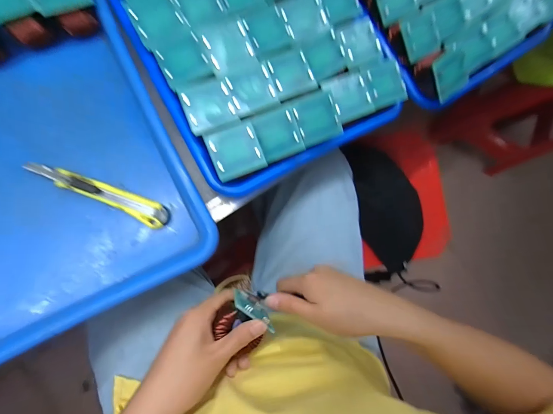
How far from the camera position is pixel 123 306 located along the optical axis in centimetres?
37.0

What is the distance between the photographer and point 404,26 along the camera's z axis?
30.1 cm

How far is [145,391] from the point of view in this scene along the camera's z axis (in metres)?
0.201

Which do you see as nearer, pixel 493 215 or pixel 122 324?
pixel 122 324

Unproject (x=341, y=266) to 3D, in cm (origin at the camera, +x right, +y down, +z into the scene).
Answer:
(9.8, 9.1, 40.2)

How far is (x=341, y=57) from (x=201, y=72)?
14.4cm

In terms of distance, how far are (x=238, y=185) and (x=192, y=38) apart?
14.8 cm

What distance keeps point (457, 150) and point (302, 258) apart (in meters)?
1.422

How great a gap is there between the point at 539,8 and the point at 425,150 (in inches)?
12.60

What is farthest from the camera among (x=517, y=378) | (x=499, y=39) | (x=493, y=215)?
(x=493, y=215)

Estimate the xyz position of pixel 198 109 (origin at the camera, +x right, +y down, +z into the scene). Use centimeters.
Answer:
(-7.4, -9.3, 25.3)

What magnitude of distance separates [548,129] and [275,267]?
71.28 inches

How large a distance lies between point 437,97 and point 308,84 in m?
0.160

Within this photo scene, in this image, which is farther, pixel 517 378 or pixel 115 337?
pixel 115 337

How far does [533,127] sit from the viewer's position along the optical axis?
1546 mm

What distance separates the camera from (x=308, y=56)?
279 millimetres

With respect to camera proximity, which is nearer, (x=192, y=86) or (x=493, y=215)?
(x=192, y=86)

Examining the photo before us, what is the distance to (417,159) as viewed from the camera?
65.8cm

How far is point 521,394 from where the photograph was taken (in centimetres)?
22.7

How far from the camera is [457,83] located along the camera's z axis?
314 mm

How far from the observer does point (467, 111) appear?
127.2 cm

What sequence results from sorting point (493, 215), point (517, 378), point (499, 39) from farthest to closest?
point (493, 215) → point (499, 39) → point (517, 378)

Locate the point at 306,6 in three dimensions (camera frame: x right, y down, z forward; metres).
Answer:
(0.032, -0.215, 0.284)
